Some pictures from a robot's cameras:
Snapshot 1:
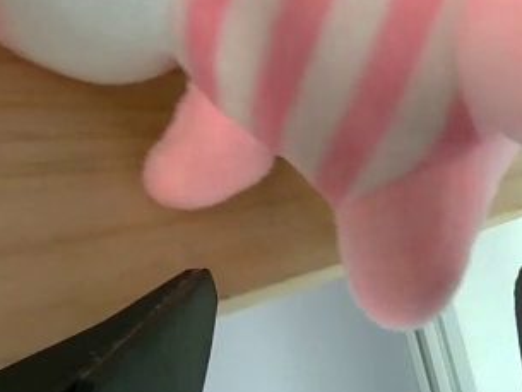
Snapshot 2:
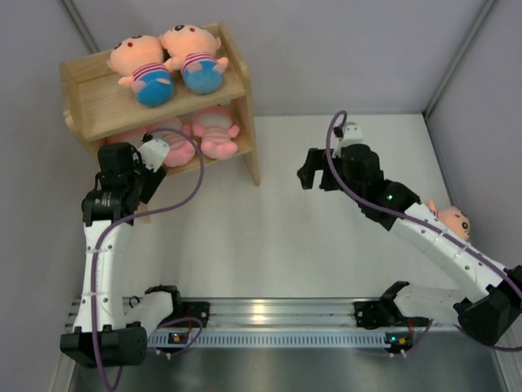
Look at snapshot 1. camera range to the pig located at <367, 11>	11.8 cm.
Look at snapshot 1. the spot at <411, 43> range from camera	11.5 cm.
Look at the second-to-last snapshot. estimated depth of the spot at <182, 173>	17.6 cm.
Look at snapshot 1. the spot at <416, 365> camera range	49.2 cm.
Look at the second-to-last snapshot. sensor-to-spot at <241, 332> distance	41.8 cm.
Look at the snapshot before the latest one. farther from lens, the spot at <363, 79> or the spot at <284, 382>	The spot at <284, 382>.
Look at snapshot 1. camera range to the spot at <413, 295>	14.4 cm.
